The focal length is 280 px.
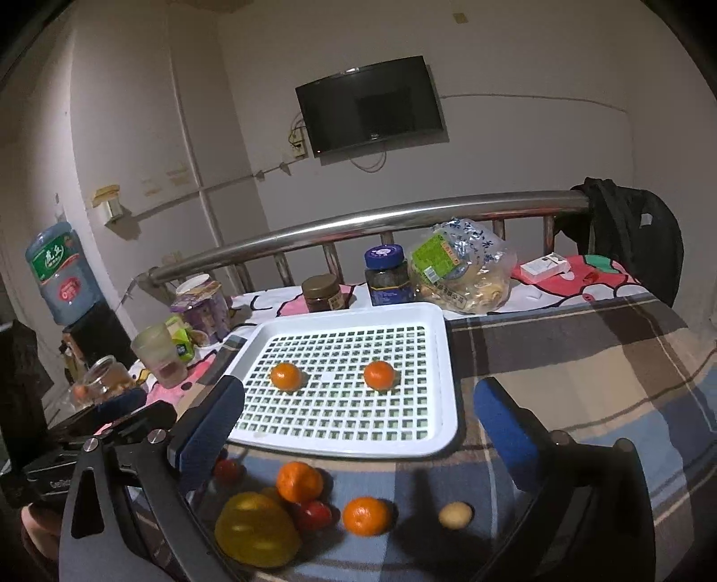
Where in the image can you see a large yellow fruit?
(256,528)

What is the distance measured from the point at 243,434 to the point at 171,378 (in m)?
0.274

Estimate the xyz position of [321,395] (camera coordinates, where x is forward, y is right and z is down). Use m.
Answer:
(0.342, -0.045, 0.126)

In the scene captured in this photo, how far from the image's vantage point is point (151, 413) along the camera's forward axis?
4.61 inches

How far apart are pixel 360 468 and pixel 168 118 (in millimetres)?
1597

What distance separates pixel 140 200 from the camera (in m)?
0.859

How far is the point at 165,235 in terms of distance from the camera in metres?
1.009

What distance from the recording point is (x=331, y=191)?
163.1 cm

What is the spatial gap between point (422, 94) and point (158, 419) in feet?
5.367

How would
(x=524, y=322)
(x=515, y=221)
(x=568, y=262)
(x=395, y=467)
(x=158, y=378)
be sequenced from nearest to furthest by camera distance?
(x=395, y=467) → (x=524, y=322) → (x=158, y=378) → (x=568, y=262) → (x=515, y=221)

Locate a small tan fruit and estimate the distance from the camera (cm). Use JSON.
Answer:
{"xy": [455, 515], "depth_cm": 16.0}

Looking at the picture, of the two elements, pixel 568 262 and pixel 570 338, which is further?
pixel 568 262

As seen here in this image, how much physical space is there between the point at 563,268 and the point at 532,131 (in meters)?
1.305

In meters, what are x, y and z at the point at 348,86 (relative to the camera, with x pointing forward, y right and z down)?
(1.198, -0.041, -1.186)

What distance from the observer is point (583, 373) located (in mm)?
248

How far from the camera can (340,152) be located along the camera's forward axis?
4.903 ft

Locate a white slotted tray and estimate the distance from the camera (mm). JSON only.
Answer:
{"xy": [443, 358], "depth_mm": 310}

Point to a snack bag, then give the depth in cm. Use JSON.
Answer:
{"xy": [461, 278], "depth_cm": 41.7}

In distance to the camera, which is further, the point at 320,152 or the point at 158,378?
the point at 320,152

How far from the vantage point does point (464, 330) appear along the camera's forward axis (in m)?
0.397

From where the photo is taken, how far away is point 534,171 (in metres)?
1.261
